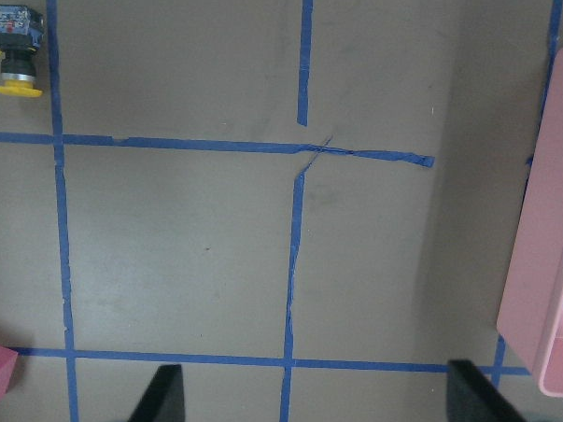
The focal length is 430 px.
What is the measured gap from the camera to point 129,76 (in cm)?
42.3

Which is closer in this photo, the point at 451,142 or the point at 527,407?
the point at 451,142

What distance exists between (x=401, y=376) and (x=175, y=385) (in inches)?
16.42

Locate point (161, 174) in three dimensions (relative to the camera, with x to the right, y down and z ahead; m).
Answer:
(-0.122, -0.038, 0.443)

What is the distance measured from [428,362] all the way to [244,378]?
209 mm

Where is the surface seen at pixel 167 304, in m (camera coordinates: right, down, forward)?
(-0.124, 0.102, 0.471)

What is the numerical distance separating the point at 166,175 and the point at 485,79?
1.085 feet

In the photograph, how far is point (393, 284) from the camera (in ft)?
1.537

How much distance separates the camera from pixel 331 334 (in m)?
0.480

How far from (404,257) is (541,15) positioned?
10.53 inches

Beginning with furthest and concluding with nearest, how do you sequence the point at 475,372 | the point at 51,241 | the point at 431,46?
the point at 51,241 → the point at 431,46 → the point at 475,372

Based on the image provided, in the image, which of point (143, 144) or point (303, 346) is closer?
point (143, 144)

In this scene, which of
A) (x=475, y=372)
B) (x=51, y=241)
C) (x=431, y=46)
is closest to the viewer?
(x=475, y=372)

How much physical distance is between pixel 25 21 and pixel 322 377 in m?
0.465

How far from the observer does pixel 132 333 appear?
0.478 metres

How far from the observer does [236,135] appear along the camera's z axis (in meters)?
0.436

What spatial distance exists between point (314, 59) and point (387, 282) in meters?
0.243

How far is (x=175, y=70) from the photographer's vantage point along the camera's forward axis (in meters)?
0.423

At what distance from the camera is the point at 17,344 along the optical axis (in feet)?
1.571

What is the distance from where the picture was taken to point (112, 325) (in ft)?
1.560

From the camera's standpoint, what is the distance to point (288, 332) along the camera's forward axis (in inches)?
18.86

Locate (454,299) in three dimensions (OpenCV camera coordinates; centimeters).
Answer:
(18.8, 9.6, 47.3)

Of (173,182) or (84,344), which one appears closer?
(173,182)
